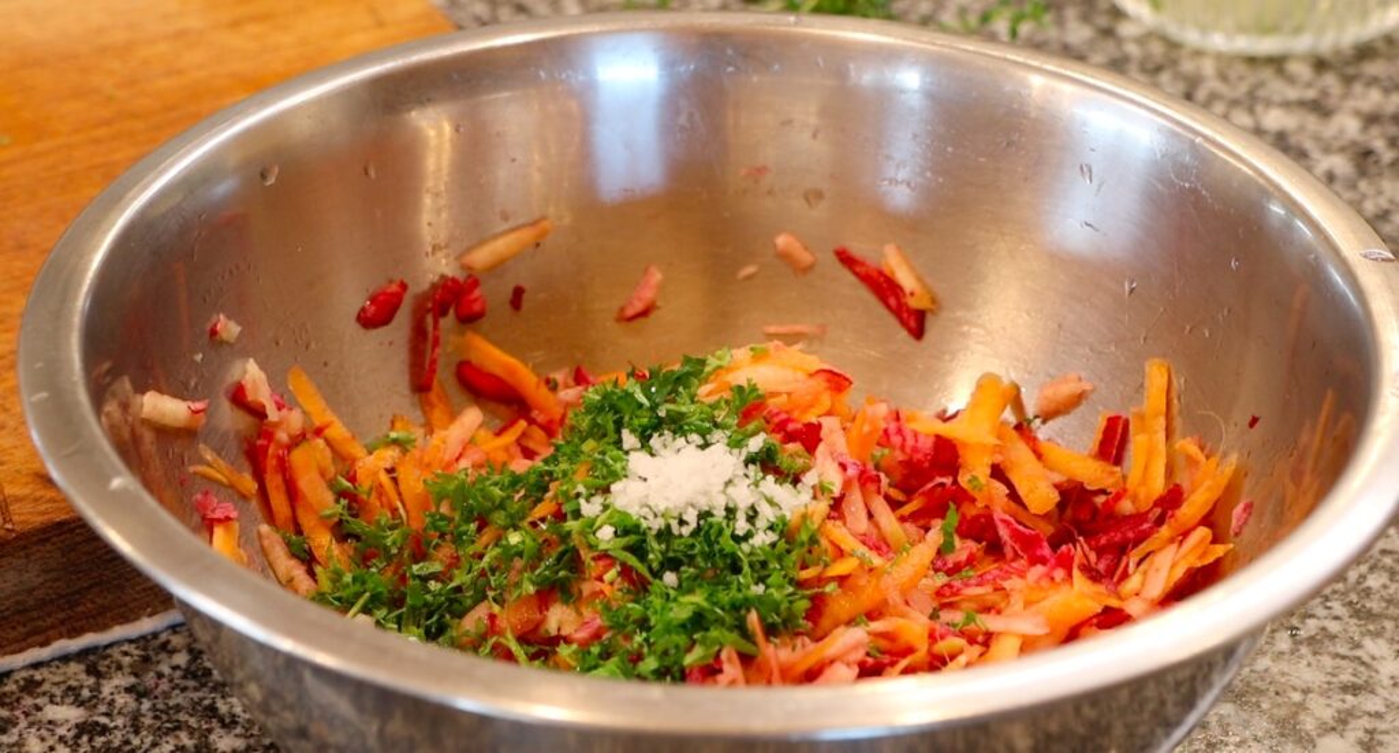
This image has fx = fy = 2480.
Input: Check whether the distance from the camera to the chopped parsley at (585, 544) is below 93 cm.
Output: yes
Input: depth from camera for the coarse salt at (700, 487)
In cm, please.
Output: roughly 45.2 cm
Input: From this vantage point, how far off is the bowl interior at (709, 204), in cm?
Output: roughly 54.4 cm
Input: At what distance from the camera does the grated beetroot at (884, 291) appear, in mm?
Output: roughly 537 mm
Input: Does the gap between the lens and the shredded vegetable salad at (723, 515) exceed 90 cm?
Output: no
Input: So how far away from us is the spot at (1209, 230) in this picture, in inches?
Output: roughly 19.3 in
